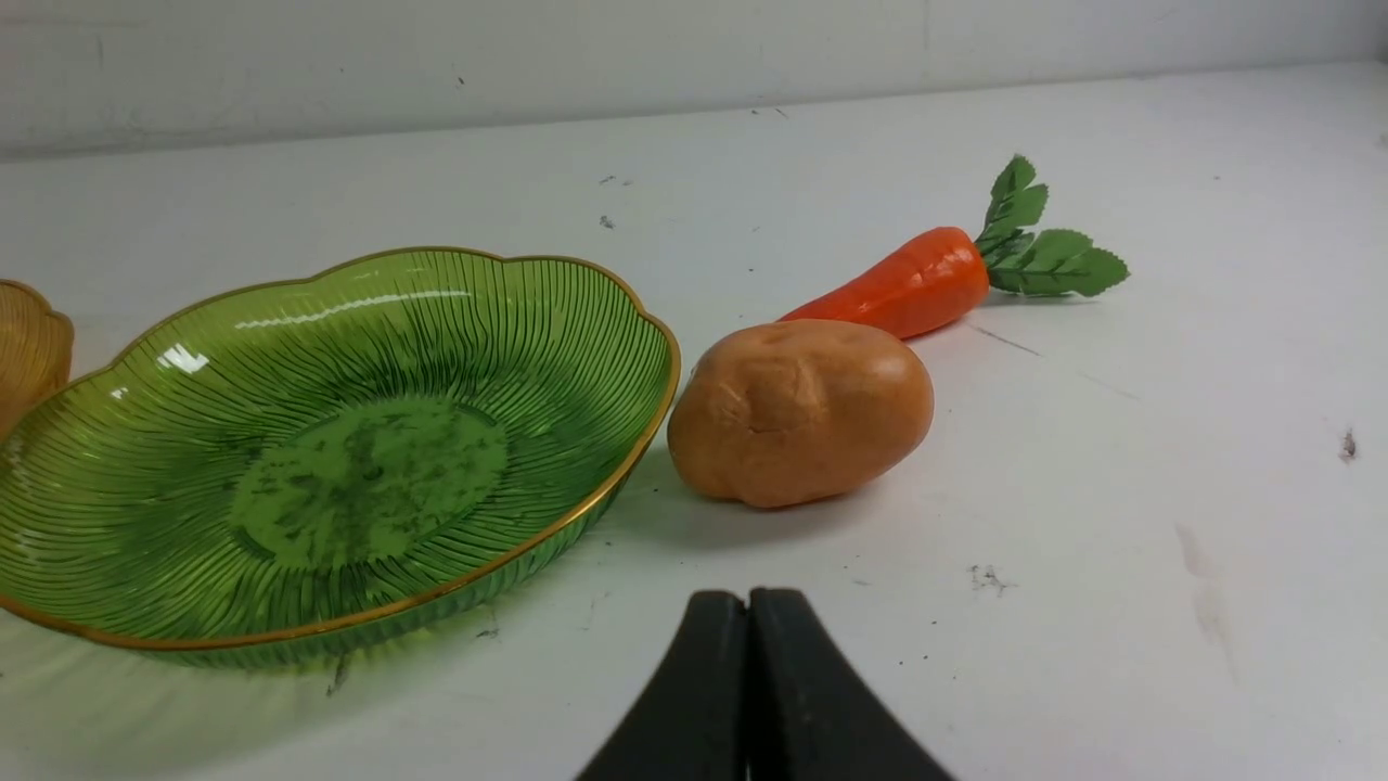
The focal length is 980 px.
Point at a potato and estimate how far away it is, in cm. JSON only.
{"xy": [802, 413], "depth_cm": 32.2}
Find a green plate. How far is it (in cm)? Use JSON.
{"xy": [363, 435], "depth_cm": 41.5}
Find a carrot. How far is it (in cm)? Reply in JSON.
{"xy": [917, 291], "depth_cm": 43.5}
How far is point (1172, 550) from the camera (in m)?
0.330
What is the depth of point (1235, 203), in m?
0.554
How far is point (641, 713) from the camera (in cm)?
8.7
